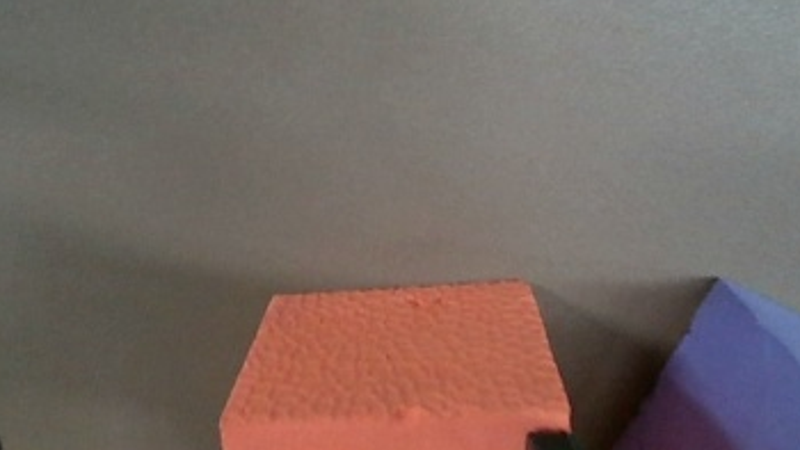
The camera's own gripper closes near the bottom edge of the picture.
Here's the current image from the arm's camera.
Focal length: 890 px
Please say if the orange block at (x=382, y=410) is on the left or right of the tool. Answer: Right.
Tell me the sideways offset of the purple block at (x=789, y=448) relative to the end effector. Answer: 8.8 centimeters right.
